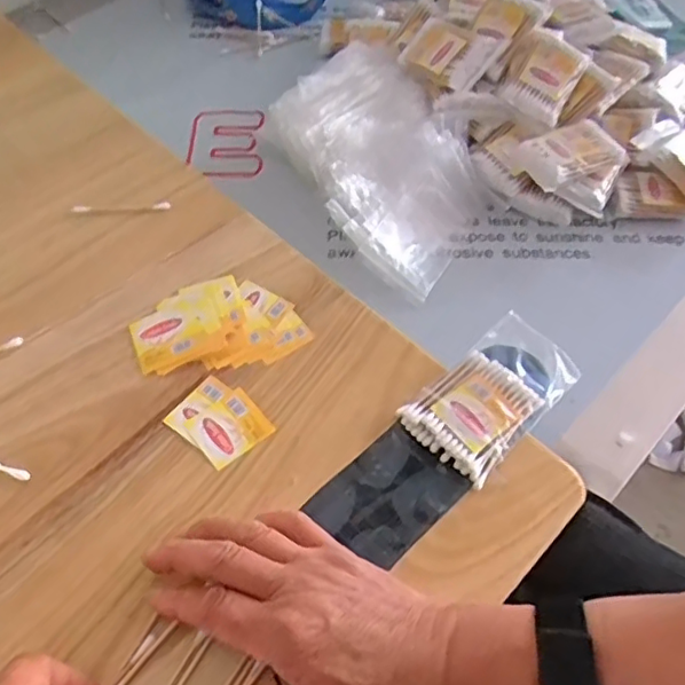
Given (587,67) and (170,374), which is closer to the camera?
(170,374)

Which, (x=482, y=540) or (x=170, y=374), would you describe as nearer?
(x=482, y=540)

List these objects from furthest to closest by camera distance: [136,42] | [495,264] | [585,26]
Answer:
1. [136,42]
2. [585,26]
3. [495,264]

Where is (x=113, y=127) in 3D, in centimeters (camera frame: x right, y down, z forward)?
(-19.4, -18.2, 55.9)

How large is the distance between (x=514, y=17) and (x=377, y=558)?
47.9cm

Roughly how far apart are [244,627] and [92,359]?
0.697 ft

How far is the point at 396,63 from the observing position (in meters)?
0.62

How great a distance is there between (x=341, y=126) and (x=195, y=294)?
21.0 cm

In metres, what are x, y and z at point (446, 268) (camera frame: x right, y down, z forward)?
(0.088, -0.063, 0.560)

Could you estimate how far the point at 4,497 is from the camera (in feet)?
1.22

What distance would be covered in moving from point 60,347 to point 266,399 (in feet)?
0.46

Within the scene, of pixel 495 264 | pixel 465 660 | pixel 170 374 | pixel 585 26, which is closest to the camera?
pixel 465 660

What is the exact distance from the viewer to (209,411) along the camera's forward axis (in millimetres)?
411

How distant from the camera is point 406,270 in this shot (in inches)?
21.19

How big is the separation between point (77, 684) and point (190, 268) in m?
0.27

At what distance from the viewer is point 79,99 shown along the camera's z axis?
0.58 metres

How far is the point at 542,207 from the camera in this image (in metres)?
0.58

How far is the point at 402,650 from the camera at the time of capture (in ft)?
0.97

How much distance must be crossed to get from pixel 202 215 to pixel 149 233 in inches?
1.62

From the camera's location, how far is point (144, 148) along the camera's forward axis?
547 mm

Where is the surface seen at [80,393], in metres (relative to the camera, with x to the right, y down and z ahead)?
(-0.165, 0.032, 0.414)

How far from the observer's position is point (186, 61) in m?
0.74
